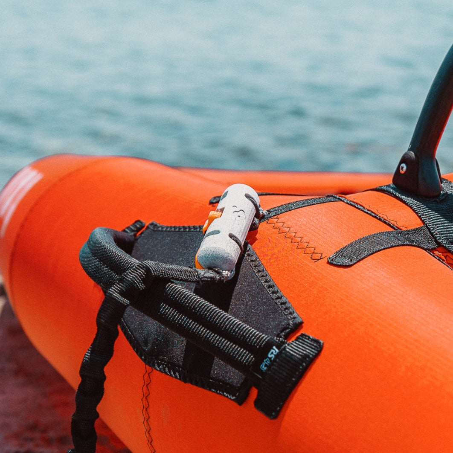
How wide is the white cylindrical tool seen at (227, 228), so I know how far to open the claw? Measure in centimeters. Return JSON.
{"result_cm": 4.3}
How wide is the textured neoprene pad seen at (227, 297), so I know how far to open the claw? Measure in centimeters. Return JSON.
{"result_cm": 15.7}
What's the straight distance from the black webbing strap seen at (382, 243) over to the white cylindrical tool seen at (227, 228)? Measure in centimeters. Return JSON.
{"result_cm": 16.4}
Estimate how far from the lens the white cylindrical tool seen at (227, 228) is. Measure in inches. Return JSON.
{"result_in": 35.9}
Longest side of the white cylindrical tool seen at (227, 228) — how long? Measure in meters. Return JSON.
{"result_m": 0.095}
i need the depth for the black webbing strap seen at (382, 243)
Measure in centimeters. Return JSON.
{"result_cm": 92.7}
